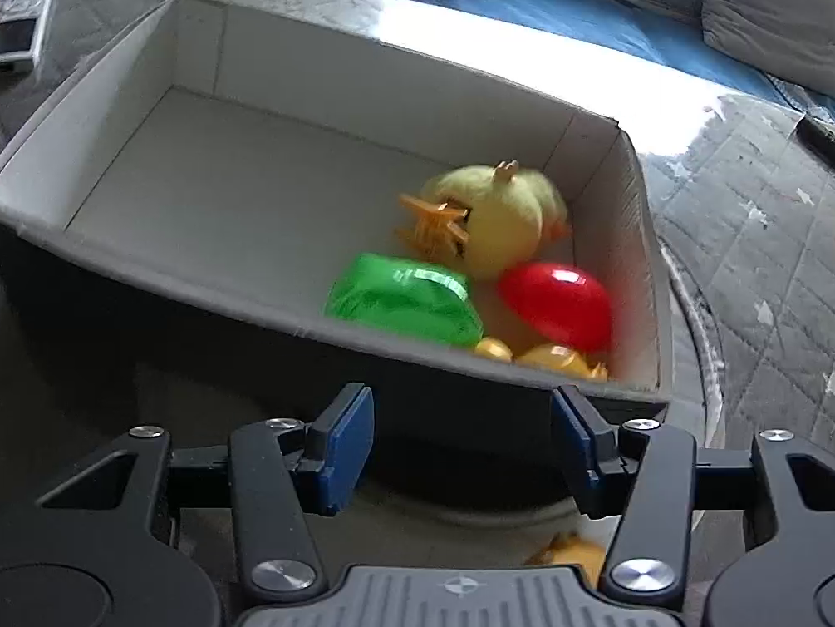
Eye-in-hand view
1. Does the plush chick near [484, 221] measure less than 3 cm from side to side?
No.
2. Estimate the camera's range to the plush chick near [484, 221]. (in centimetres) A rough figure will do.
Around 29 cm.
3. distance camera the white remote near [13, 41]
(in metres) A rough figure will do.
0.33 m.
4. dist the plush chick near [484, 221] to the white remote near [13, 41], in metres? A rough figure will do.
~0.36 m
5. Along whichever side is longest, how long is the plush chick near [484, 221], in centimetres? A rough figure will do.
It measures roughly 8 cm.
